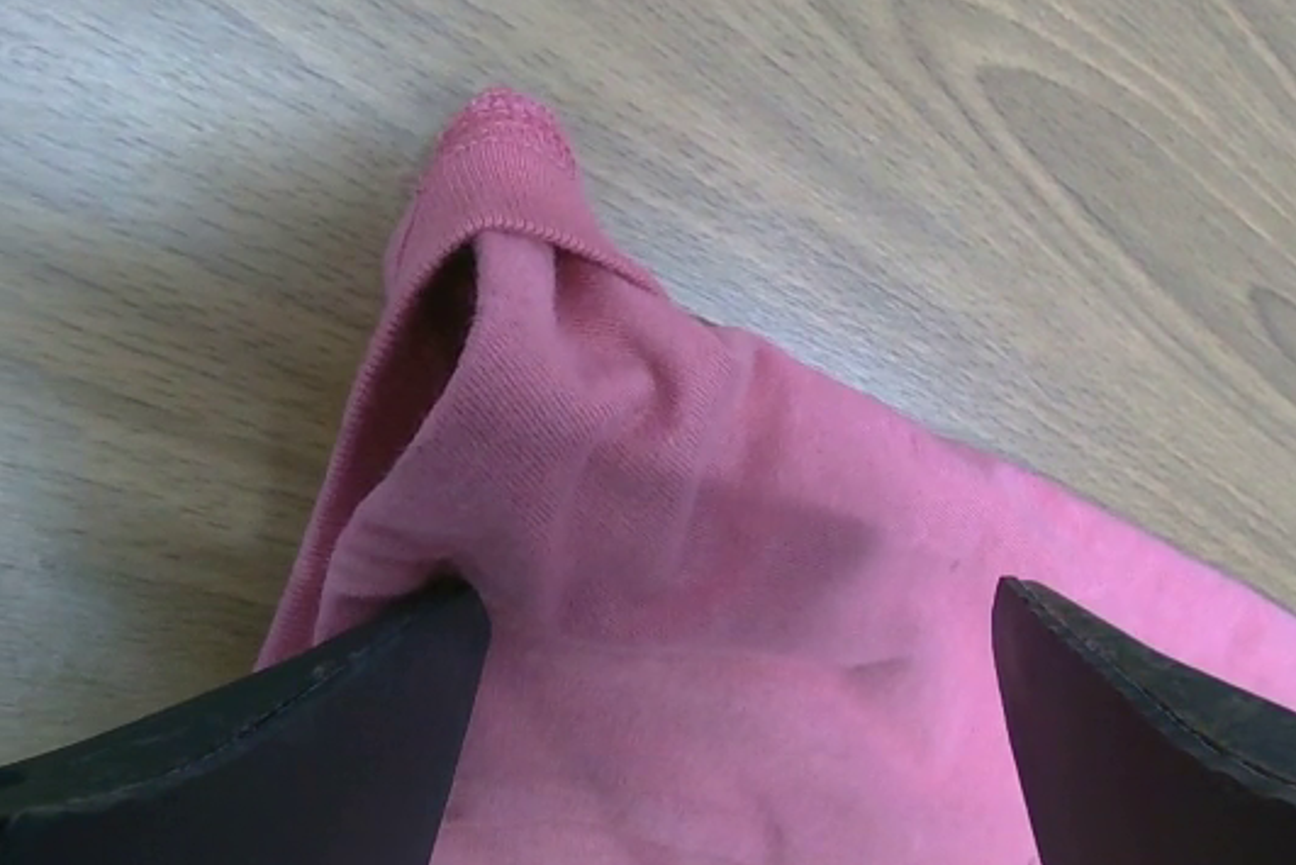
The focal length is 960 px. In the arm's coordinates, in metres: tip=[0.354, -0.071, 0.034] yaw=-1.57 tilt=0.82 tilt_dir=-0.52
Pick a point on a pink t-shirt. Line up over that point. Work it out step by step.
Pink t-shirt: at (734, 834)
Going straight down, the gripper lands at: (703, 581)
Gap right in the image ≈ 0.010 m
Gap up in the image ≈ -0.055 m
Image right, in the arm's axes = (cos(yaw), sin(yaw)) = (cos(-1.57), sin(-1.57)) = (0.001, -1.000)
Image up, in the arm's axes = (-sin(yaw), cos(yaw)) = (1.000, 0.001)
Move = gap right × image right + gap up × image up = 0.010 × (0.001, -1.000) + (-0.055) × (1.000, 0.001) = (-0.055, -0.010) m
Target = tip + move = (0.354, -0.071) + (-0.055, -0.010) = (0.299, -0.081) m
Distance to move = √((-0.055)² + (-0.010)²) = 0.056 m
Already lined up (within 0.02 m)? 0.056 ≥ 0.02, so no
